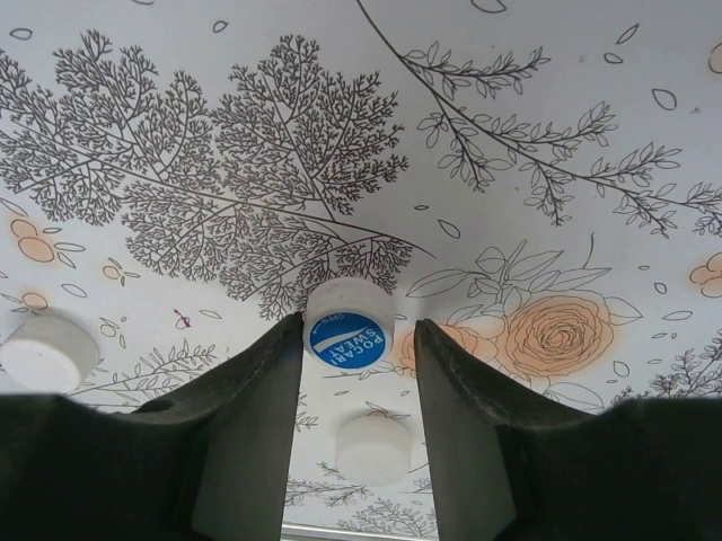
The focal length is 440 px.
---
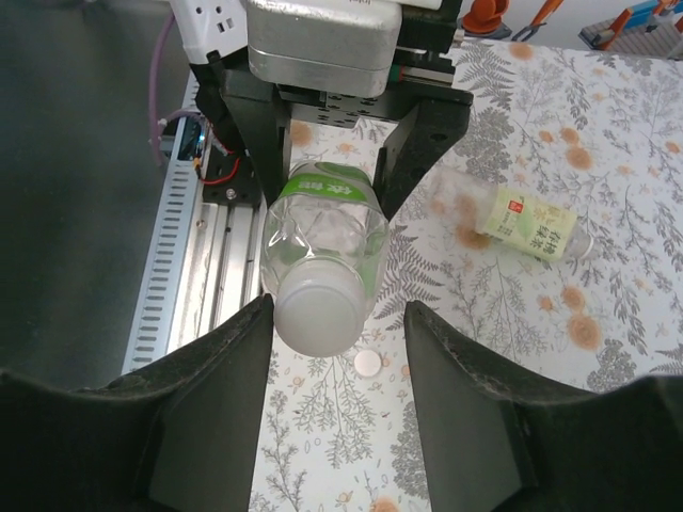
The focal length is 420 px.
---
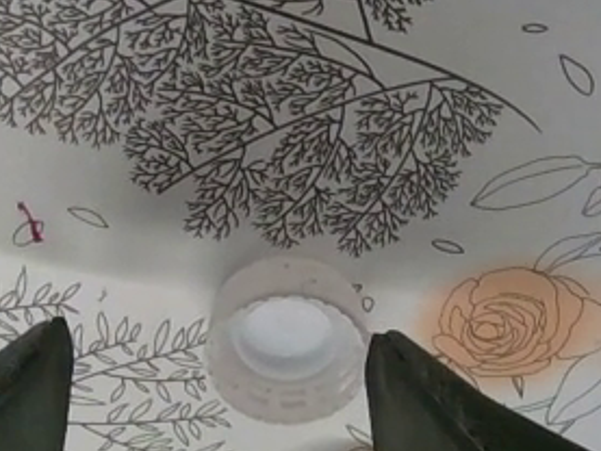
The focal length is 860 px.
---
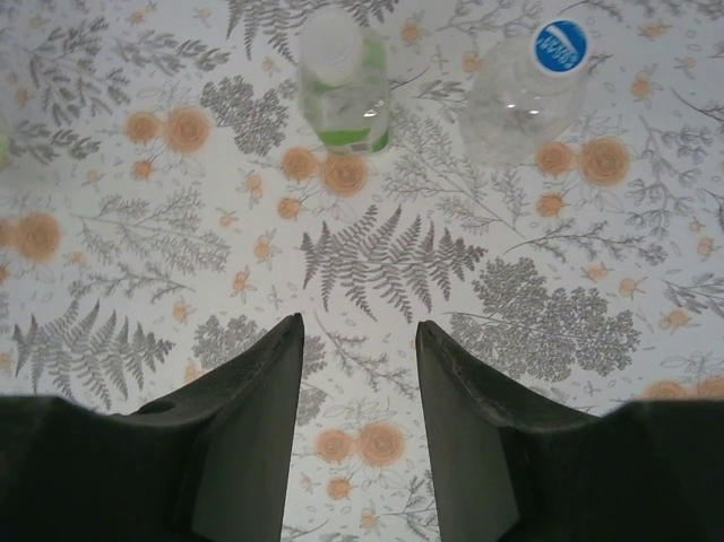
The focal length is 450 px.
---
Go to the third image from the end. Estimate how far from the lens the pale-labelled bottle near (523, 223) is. ~19.2 in
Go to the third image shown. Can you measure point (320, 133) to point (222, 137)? ~0.7 in
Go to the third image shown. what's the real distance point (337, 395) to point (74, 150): ~2.6 in
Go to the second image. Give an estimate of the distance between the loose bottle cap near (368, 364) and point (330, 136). ~12.2 in
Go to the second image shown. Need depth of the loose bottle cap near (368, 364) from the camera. ~17.4 in
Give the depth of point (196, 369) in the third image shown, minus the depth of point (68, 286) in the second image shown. -11.1 in
